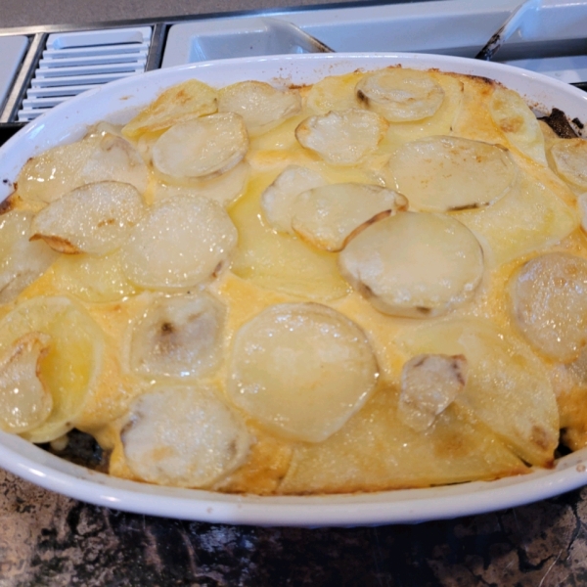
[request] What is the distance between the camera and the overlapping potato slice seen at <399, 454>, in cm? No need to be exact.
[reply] ~28 centimetres
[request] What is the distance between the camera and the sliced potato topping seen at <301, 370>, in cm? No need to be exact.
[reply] ~28 centimetres
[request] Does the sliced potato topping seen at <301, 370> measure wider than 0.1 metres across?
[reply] nope
